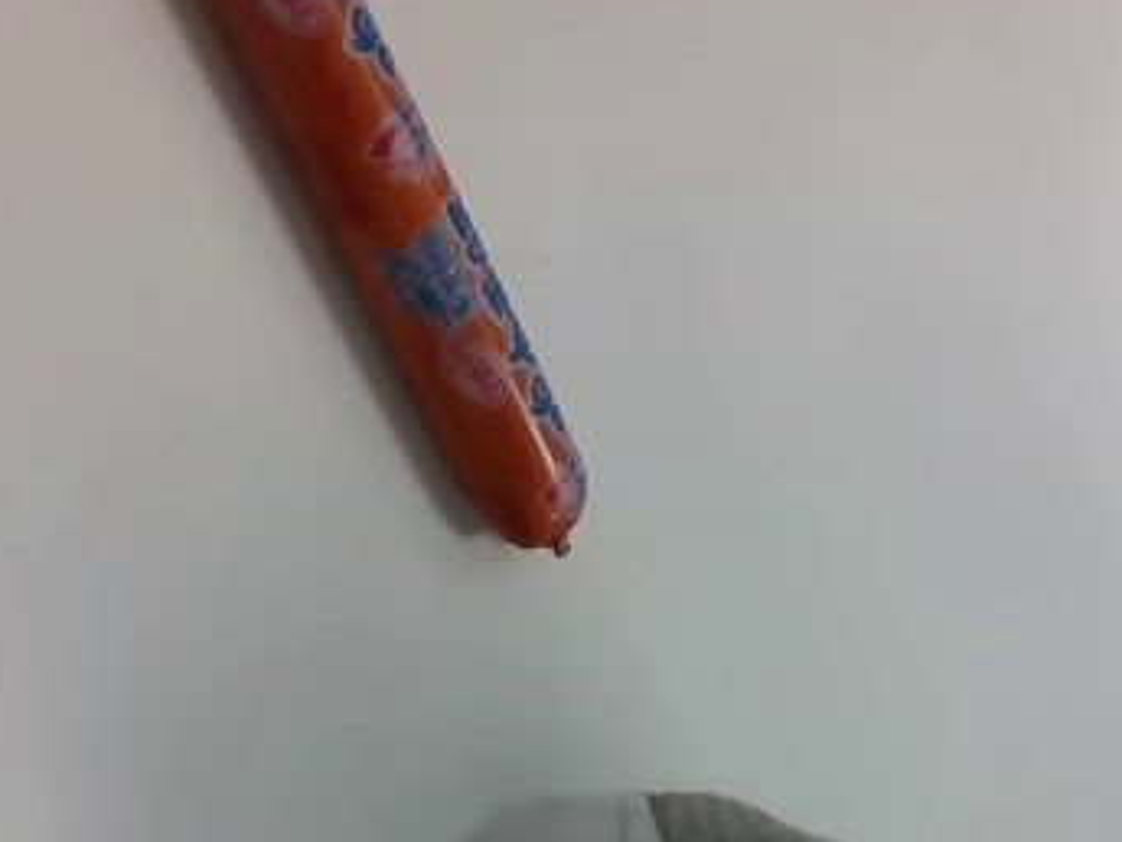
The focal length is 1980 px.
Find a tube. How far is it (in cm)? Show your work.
Location: (383, 210)
Opposite edges: (339, 259), (459, 201)
Apparent size = √((459 − 339)² + (259 − 201)²) = 133 px
Real size ≈ 3.1 cm
Depth = focal length × real size / apparent size = 1980 × 3.1 / 133 = 46.2 cm
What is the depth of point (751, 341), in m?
0.58
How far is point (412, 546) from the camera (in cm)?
48.4
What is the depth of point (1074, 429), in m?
0.72
